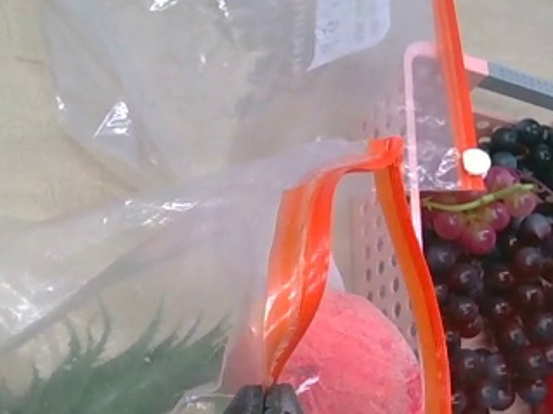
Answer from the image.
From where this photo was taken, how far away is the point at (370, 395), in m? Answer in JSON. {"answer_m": 0.230}
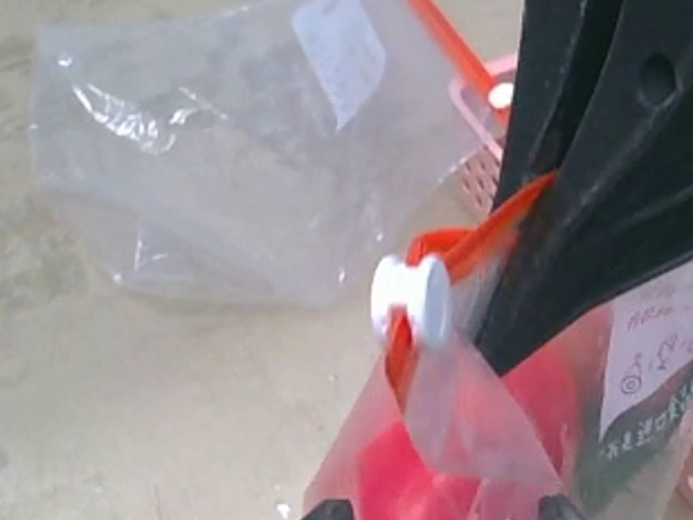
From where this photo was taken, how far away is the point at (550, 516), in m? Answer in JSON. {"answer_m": 0.126}
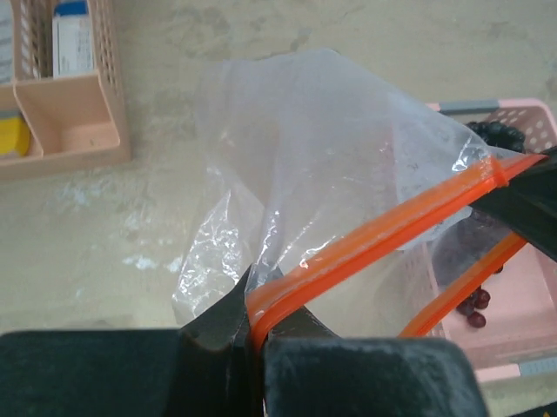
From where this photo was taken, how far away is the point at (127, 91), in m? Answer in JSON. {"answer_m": 0.452}
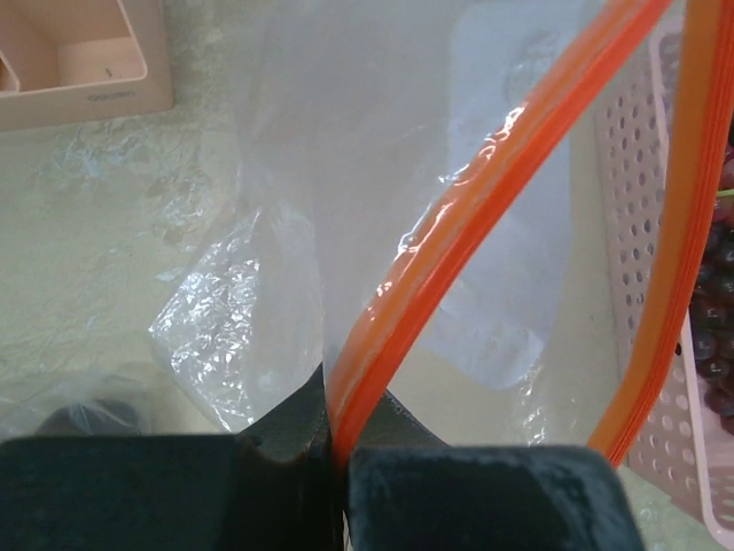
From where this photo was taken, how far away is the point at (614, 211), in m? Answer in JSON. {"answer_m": 0.310}
